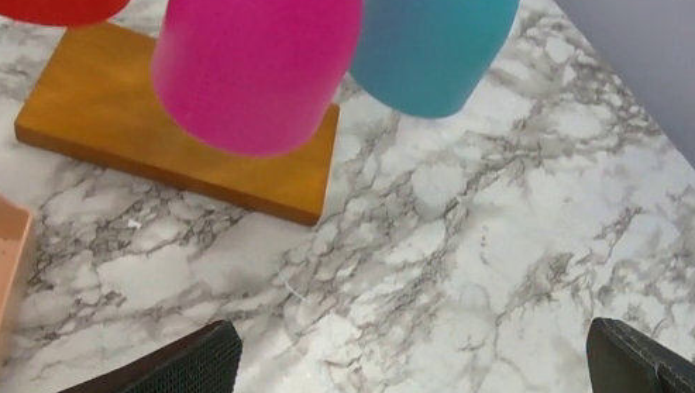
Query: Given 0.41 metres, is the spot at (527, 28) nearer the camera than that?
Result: No.
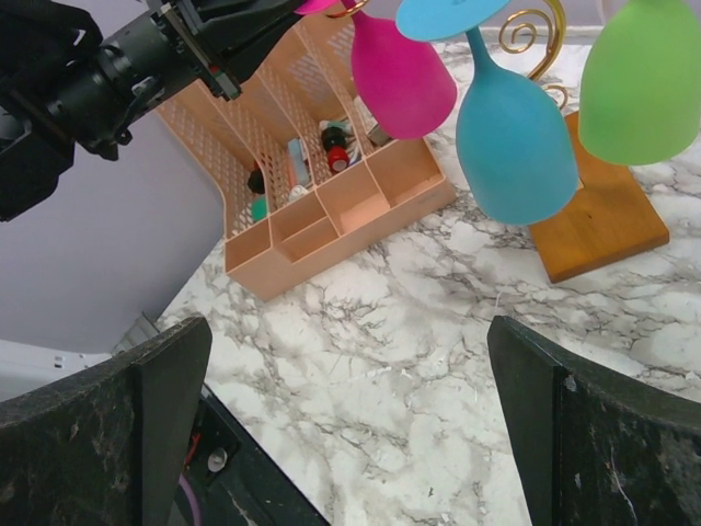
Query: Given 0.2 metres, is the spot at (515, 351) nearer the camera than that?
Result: Yes.
